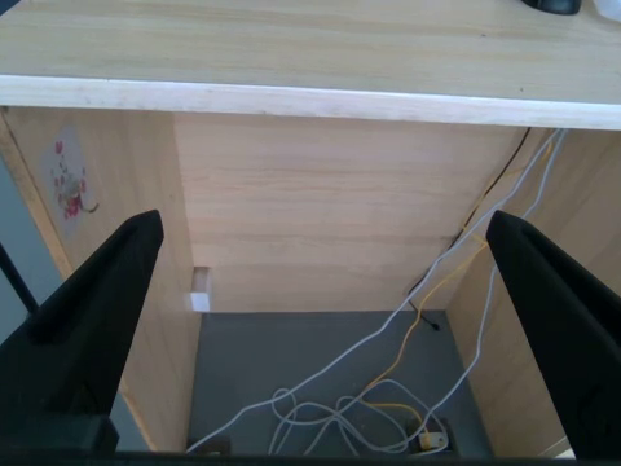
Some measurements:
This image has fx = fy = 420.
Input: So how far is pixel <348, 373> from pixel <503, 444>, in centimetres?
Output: approx 40.8 centimetres
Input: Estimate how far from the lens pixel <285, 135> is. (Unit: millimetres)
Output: Approximately 836 millimetres.
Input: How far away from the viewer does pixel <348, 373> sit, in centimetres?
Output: Estimated at 114.7 centimetres.
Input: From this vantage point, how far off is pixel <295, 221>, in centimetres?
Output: I'd say 100.2 centimetres.
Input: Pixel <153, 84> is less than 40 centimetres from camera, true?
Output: yep
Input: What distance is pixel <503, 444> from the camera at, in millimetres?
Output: It's 1035 millimetres away.
